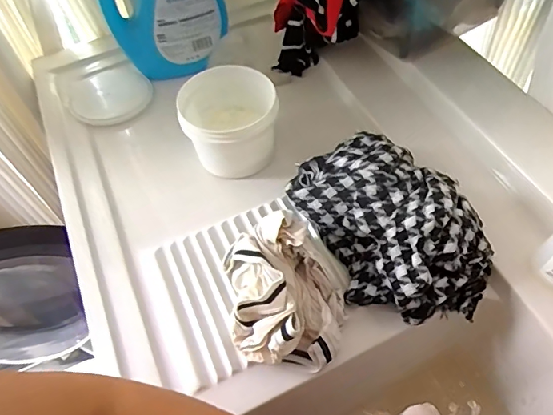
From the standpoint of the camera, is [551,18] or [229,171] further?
[229,171]

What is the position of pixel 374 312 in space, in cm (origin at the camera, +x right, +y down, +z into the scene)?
(10.9, 11.6, 50.9)

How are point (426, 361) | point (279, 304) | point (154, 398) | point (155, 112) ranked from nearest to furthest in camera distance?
point (154, 398)
point (279, 304)
point (426, 361)
point (155, 112)

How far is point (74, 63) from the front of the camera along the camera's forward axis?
85.9 centimetres

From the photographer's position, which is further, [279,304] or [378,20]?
[378,20]

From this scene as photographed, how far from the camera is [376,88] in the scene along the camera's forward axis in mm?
696

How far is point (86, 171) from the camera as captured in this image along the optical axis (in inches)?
30.95

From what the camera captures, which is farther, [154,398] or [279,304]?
[279,304]

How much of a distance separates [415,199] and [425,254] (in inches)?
2.48

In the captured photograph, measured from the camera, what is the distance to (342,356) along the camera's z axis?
49.3 centimetres

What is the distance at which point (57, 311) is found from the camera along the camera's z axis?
1.092 meters

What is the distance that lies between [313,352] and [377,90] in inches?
16.36

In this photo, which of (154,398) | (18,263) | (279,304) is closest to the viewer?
(154,398)

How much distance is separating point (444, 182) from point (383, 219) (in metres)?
0.078

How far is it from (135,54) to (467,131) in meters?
0.558

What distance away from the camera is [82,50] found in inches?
36.76

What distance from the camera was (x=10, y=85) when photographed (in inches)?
30.83

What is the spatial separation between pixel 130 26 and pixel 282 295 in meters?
0.558

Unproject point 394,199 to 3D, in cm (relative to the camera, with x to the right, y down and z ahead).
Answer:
(12.8, -0.8, 49.5)

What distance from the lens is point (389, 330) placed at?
19.59 inches

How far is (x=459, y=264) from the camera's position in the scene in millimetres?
469

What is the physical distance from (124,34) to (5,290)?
0.621 metres

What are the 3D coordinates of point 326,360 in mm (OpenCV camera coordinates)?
(51, 154, 466)
